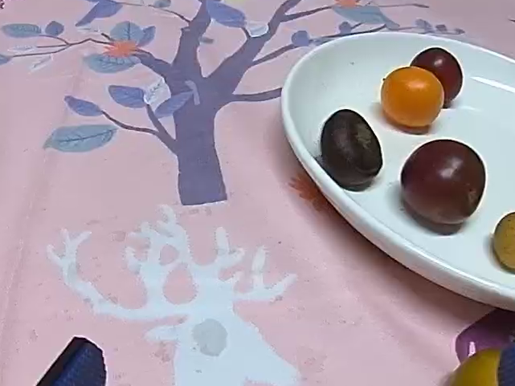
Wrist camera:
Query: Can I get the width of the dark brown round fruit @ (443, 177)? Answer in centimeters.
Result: 4.1 cm
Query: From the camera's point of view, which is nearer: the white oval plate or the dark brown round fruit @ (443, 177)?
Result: the dark brown round fruit
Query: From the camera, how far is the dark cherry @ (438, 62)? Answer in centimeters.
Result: 31.8 cm
